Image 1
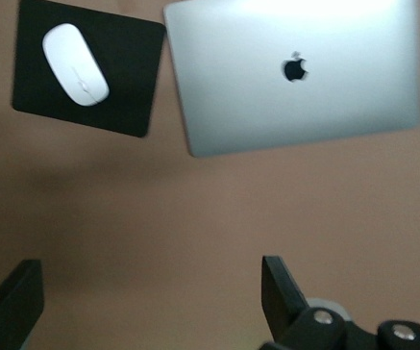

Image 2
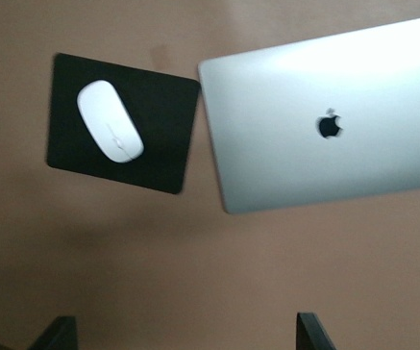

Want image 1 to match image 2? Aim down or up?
Up
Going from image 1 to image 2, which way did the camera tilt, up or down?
Up
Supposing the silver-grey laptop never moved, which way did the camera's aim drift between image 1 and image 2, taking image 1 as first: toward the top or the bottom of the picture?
The top
